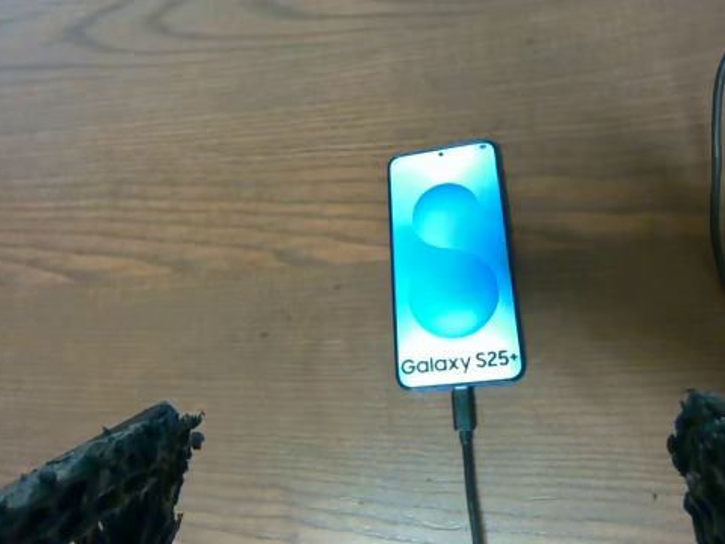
The width of the phone is 0.074m.
From the viewpoint of this photo, the phone is 0.286m away.
The length of the phone is about 0.155m.
